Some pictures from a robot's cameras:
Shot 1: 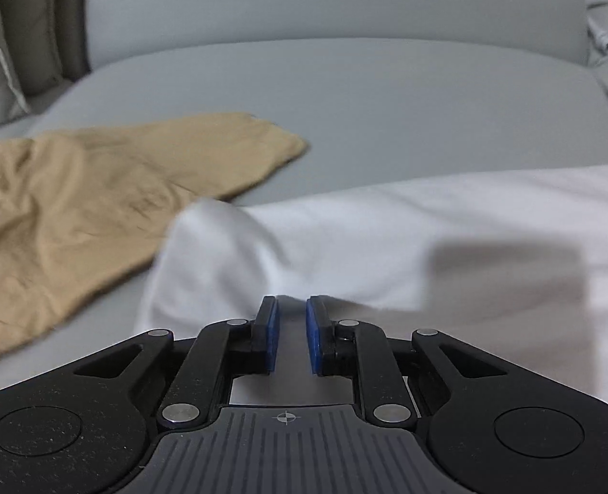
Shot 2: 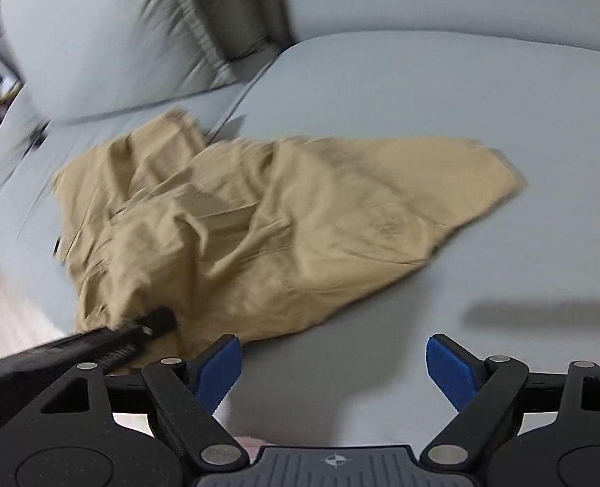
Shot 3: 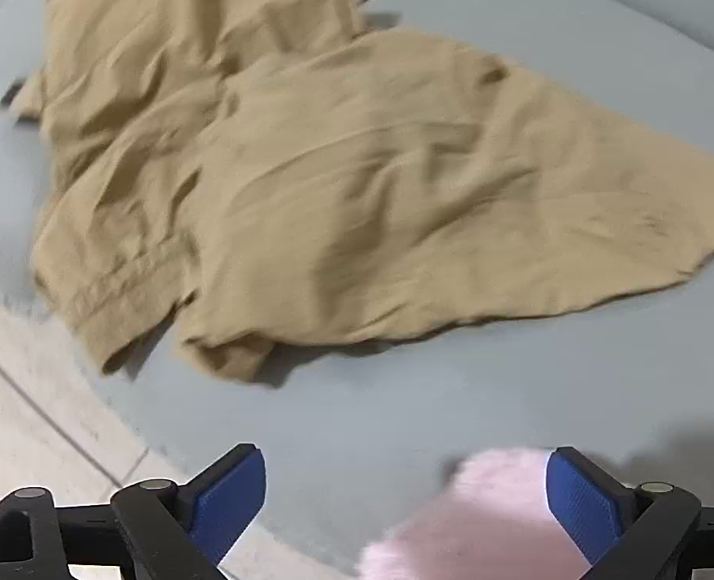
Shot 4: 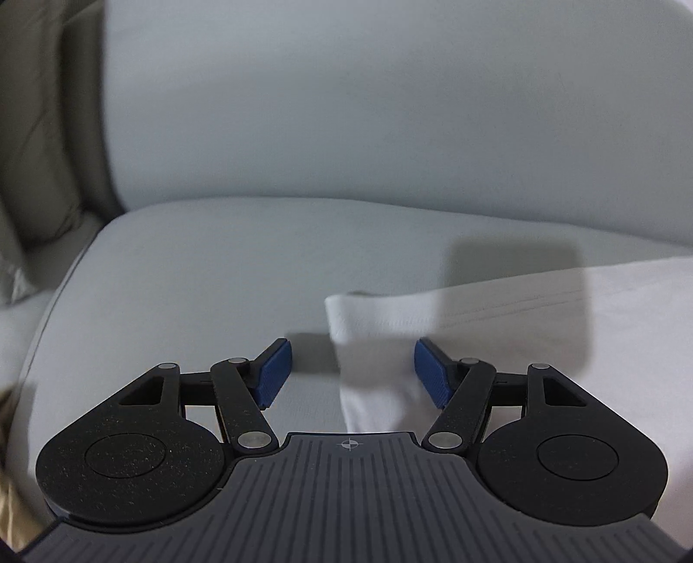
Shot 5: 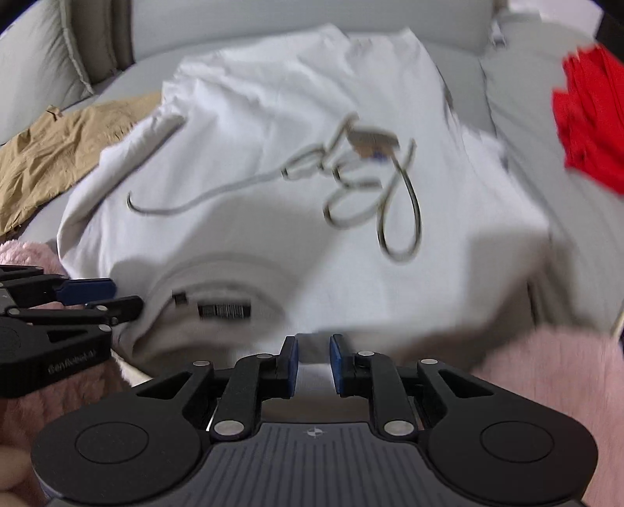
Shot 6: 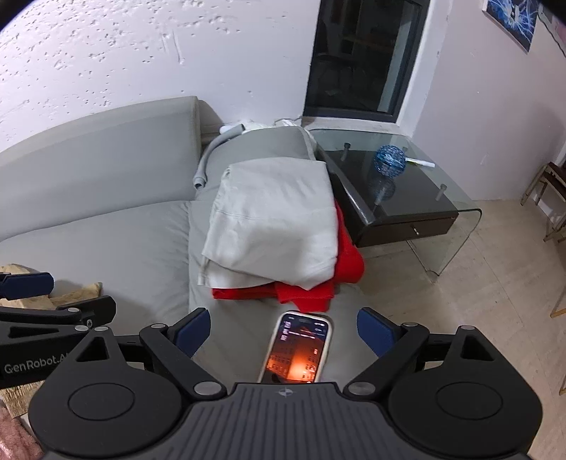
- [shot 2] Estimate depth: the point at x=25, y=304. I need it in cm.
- 55.7 cm.
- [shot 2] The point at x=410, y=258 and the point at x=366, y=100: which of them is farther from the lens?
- The point at x=366, y=100.
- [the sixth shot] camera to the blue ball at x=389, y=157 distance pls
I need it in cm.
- 64.7 cm.
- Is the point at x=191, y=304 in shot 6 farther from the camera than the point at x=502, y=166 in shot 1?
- Yes.
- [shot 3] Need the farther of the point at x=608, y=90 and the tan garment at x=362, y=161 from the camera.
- The point at x=608, y=90.
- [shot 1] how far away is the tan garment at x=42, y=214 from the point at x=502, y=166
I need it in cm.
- 33.3 cm.
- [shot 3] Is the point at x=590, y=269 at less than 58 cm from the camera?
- Yes.
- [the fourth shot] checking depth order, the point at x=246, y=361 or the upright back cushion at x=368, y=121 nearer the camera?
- The point at x=246, y=361.
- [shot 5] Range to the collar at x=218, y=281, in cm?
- 18.2 cm.
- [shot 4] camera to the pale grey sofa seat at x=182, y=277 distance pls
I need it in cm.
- 20.8 cm.
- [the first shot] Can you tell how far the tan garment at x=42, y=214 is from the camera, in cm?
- 20.1 cm.
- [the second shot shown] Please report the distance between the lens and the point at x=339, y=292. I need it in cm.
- 29.2 cm.
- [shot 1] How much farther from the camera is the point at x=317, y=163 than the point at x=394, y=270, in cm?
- 7.4 cm.
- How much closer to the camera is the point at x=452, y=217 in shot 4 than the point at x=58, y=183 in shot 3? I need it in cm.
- 14.7 cm.
